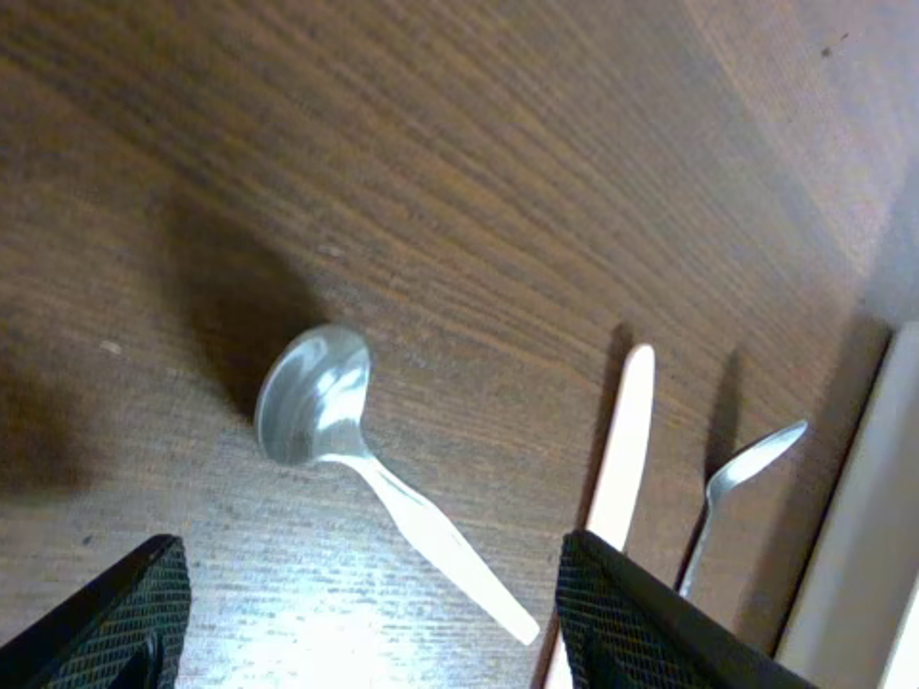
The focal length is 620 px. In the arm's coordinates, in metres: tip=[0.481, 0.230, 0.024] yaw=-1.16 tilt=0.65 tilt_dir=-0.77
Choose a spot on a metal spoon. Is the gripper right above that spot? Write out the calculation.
Metal spoon: pixel (305, 423)
Where the gripper would land: (273, 485)
Gap right in the picture: about 0.002 m
Gap up in the picture: about 0.017 m
Picture right, in the arm's axes = (cos(yaw), sin(yaw)) = (cos(-1.16), sin(-1.16)) = (0.399, -0.917)
Picture up, in the arm's axes = (-sin(yaw), cos(yaw)) = (0.917, 0.399)
Move = gap right * picture right + gap up * picture up = 0.002 * (0.399, -0.917) + 0.017 * (0.917, 0.399) = (0.016, 0.005) m
Target = tip + move = (0.481, 0.230) + (0.016, 0.005) = (0.497, 0.235) m
Distance to move = sqrt(0.016^2 + 0.005^2) = 0.017 m
Lined up (within 0.02 m)? 0.017 < 0.02, so yes
